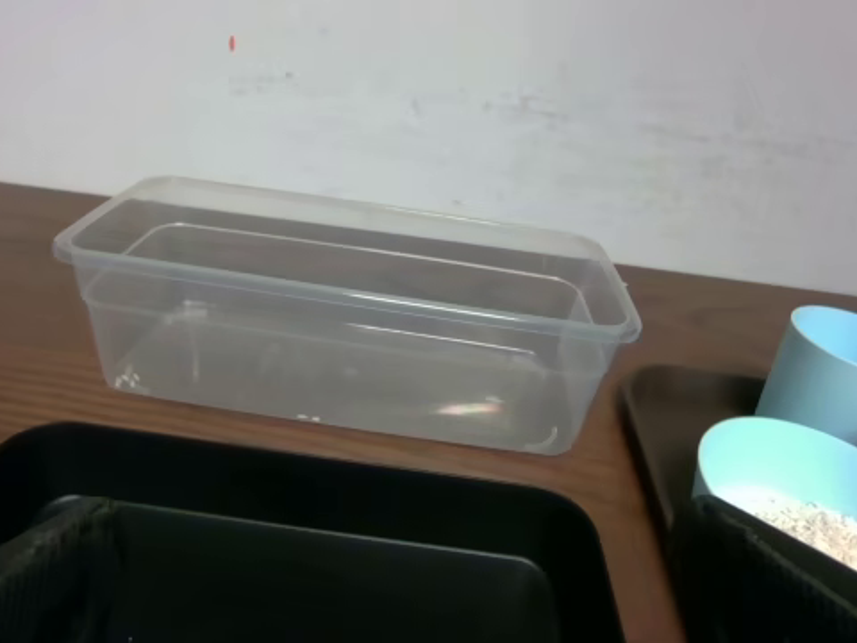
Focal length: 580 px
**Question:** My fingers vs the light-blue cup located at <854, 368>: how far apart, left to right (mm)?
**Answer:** About 248 mm to the right.

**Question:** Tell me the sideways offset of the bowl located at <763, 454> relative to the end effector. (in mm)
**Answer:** Best guess: 214 mm to the right.

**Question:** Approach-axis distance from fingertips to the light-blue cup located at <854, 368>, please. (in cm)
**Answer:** 20.2 cm.

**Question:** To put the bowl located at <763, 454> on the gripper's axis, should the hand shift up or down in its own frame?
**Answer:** Move down.

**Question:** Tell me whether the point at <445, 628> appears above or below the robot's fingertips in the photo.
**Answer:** In the photo, the point at <445, 628> is below the robot's fingertips.

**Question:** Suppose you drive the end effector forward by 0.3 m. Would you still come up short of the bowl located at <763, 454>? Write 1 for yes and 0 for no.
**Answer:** 0

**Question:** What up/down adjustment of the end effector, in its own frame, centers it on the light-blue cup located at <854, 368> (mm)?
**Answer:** Move 89 mm down.

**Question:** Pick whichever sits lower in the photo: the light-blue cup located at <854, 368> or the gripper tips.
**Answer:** The gripper tips are lower in the photo.

